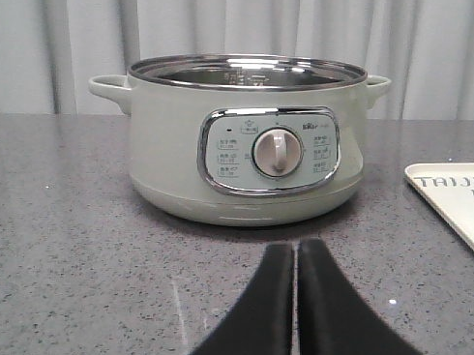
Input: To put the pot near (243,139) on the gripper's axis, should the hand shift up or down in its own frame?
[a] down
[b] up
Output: a
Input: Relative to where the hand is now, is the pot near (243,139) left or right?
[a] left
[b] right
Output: a
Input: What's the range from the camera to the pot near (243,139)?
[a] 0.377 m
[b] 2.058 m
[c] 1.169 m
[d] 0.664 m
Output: a
